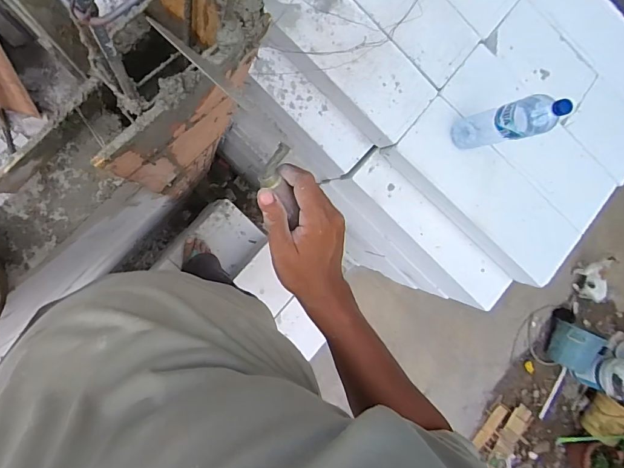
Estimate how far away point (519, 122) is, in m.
0.902
